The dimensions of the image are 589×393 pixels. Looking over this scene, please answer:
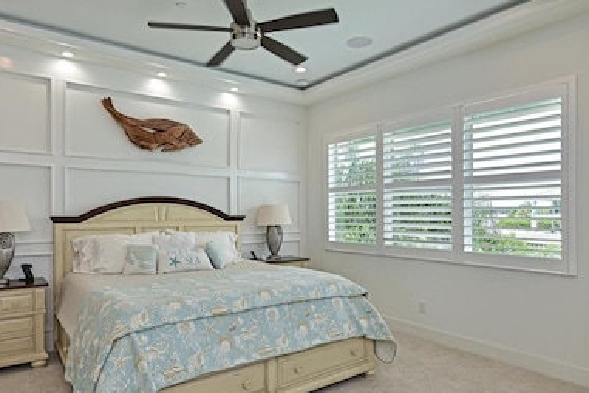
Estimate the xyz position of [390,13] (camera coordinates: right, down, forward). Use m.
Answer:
(0.78, -1.51, 3.74)

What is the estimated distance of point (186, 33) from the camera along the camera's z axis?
3.99 metres

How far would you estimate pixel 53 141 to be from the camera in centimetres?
411

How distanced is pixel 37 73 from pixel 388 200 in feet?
12.3

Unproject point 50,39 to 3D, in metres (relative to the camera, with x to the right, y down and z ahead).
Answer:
(-2.15, -1.37, 3.82)

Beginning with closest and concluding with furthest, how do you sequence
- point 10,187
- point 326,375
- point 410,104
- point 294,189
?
point 326,375, point 10,187, point 410,104, point 294,189

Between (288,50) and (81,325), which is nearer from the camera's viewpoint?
(81,325)

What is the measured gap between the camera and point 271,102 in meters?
5.77

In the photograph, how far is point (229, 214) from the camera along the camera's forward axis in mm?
5261

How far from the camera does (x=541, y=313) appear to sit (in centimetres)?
366

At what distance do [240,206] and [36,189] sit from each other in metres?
2.23

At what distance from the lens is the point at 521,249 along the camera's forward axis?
379 centimetres

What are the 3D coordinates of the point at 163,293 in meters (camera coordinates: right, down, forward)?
(-0.86, 0.64, 2.82)

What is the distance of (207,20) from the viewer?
12.3 ft

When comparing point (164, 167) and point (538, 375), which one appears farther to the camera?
point (164, 167)

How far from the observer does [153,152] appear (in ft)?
15.6

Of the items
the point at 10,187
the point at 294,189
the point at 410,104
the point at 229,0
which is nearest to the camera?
the point at 229,0

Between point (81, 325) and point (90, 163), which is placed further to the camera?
point (90, 163)

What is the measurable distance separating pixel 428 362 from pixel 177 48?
3759mm

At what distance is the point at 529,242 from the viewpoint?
374 centimetres

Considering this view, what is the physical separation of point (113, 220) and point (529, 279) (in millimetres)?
3869

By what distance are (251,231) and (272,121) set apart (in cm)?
148

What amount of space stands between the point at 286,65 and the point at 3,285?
345 centimetres
